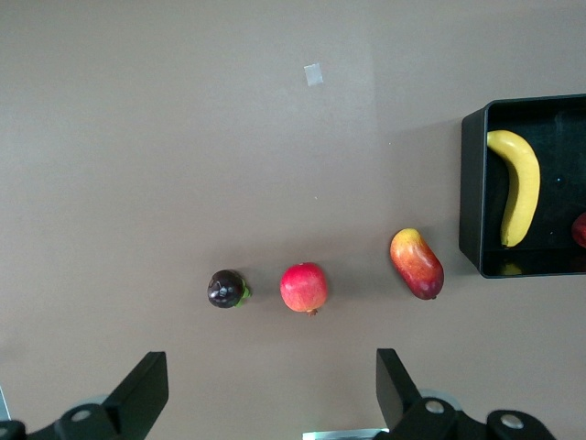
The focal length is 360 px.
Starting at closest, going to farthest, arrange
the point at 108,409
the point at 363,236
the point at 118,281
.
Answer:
1. the point at 108,409
2. the point at 363,236
3. the point at 118,281

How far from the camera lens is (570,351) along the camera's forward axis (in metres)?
0.619

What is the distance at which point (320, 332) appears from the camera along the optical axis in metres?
0.639

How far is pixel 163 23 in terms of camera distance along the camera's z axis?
548 mm

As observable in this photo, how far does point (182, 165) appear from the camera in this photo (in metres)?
0.591

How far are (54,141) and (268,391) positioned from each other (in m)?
0.586

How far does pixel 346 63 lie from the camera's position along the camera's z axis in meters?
0.545

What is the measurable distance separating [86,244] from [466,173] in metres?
0.653

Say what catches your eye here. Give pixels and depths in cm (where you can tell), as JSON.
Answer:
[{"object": "small dark fruit", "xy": [225, 289], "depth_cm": 57.5}, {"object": "oblong red-yellow fruit", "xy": [417, 263], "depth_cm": 54.3}, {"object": "box", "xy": [471, 192], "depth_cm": 52.7}, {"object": "banana", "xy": [518, 183], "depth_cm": 53.5}, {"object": "apple", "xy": [580, 231]}]

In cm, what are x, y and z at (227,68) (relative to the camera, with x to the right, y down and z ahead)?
(-10.8, -24.5, 55.6)

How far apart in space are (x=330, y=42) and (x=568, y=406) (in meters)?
0.758

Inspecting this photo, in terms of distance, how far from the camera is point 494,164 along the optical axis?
56.4cm

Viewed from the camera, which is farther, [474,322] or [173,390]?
[173,390]

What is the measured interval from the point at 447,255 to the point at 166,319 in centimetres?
51.3

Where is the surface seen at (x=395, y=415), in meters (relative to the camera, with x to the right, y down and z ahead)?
(0.034, 0.065, 0.120)

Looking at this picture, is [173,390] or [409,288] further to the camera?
[173,390]

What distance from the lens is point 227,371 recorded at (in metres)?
0.667

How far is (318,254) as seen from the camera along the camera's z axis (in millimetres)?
609
